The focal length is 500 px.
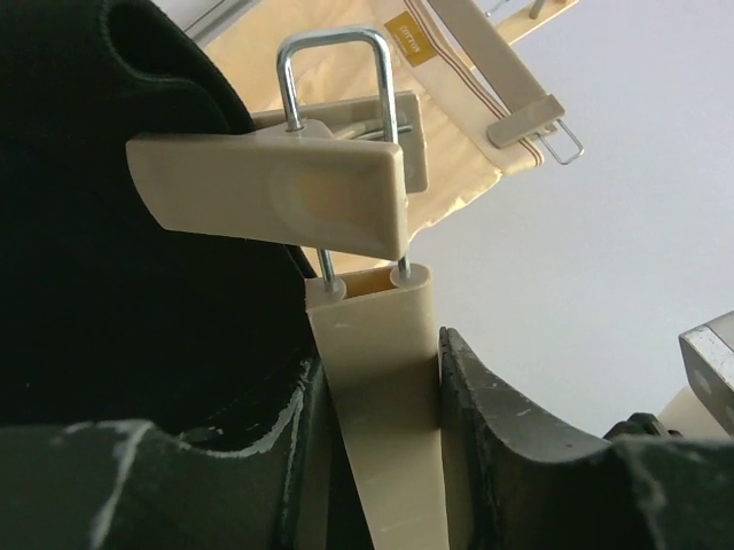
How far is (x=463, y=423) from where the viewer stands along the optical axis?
78mm

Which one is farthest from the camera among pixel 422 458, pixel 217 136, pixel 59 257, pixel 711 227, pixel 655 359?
pixel 655 359

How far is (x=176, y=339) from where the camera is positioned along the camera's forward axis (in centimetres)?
16.2

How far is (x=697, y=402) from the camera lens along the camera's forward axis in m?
0.19

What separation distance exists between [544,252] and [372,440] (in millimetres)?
614

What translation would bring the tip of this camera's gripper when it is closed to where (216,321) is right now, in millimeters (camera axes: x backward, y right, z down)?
(-8, -54, -5)

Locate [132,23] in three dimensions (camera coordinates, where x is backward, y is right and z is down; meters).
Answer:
(-0.103, -0.048, -0.052)

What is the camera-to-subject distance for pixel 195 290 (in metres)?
0.15

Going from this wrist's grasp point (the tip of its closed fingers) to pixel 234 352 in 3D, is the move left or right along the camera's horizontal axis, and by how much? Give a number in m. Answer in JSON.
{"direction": "left", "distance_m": 0.049}

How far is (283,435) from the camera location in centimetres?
7.2

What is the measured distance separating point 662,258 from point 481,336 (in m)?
0.27

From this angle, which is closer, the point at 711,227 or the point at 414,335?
the point at 414,335

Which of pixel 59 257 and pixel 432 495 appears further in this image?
pixel 59 257

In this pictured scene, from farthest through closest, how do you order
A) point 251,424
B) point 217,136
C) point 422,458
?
point 422,458 > point 217,136 > point 251,424

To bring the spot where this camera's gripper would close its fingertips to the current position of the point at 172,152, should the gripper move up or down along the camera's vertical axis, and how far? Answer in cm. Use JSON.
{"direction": "up", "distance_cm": 4.4}

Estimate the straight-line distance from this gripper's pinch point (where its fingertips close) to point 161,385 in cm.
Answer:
8.0

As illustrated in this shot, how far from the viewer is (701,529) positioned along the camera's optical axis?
2.9 centimetres

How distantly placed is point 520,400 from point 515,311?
65.1cm

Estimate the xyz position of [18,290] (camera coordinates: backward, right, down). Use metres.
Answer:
(-0.155, -0.107, 0.005)

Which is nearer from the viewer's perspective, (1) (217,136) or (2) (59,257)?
(1) (217,136)

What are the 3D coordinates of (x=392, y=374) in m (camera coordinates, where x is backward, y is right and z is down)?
(-0.116, 0.006, 0.023)

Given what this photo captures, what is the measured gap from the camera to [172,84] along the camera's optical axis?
4.13 inches

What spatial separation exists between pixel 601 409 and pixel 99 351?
752 millimetres

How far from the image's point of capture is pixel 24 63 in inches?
4.13

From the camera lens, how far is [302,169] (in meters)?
0.09

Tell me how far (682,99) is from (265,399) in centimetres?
69.4

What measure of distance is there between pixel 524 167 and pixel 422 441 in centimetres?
33.8
